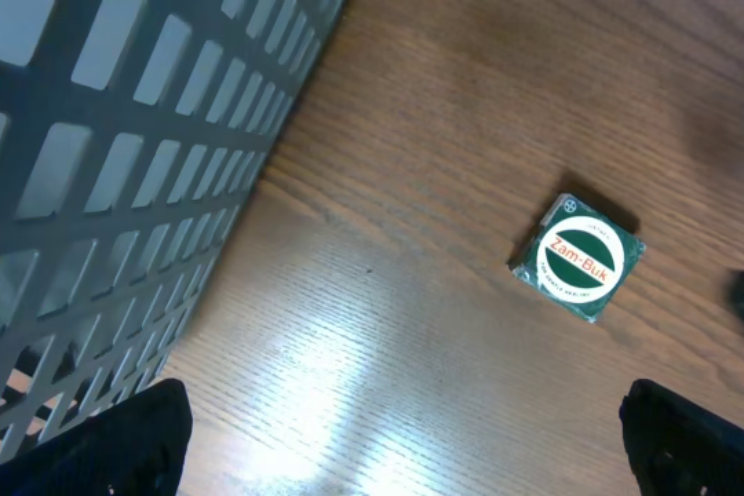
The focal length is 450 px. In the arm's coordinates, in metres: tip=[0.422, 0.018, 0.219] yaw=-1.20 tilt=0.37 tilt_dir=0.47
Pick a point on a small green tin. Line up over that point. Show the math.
Small green tin: pixel (580, 255)
Where the gripper would land: (412, 268)
Gap right in the picture: about 0.108 m
Gap up in the picture: about 0.014 m
Picture right, in the arm's axes = (cos(yaw), sin(yaw)) = (cos(-1.20), sin(-1.20)) = (0.362, -0.932)
Picture up, in the arm's axes = (-sin(yaw), cos(yaw)) = (0.932, 0.362)
Move = gap right * picture right + gap up * picture up = 0.108 * (0.362, -0.932) + 0.014 * (0.932, 0.362) = (0.052, -0.096) m
Target = tip + move = (0.422, 0.018) + (0.052, -0.096) = (0.474, -0.078) m
Length of the move = sqrt(0.052^2 + (-0.096)^2) = 0.109 m
Lined up before the move (within 0.02 m)? 0.109 >= 0.02, so no
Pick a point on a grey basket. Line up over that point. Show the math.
Grey basket: pixel (127, 95)
Where the gripper would land: (412, 268)
Gap right in the picture: about -0.077 m
Gap up in the picture: about 0.074 m
Picture right, in the arm's axes = (cos(yaw), sin(yaw)) = (cos(-1.20), sin(-1.20)) = (0.362, -0.932)
Picture up, in the arm's axes = (-sin(yaw), cos(yaw)) = (0.932, 0.362)
Move = gap right * picture right + gap up * picture up = -0.077 * (0.362, -0.932) + 0.074 * (0.932, 0.362) = (0.041, 0.099) m
Target = tip + move = (0.422, 0.018) + (0.041, 0.099) = (0.463, 0.117) m
Length of the move = sqrt(0.041^2 + 0.099^2) = 0.107 m
Lined up before the move (within 0.02 m)? 0.107 >= 0.02, so no
